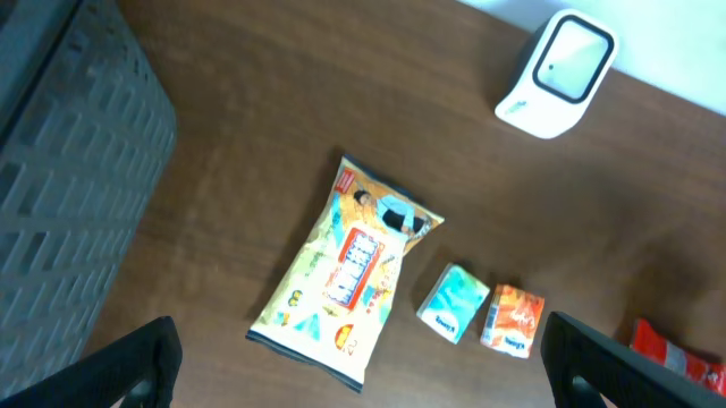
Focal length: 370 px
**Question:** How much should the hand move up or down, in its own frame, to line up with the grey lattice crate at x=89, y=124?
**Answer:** up 0.7 inches

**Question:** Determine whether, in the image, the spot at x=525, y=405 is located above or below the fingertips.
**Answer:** below

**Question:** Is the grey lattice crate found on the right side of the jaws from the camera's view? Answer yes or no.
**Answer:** no

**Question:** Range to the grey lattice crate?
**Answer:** 9.0 inches

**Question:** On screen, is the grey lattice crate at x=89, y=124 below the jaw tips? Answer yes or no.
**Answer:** no

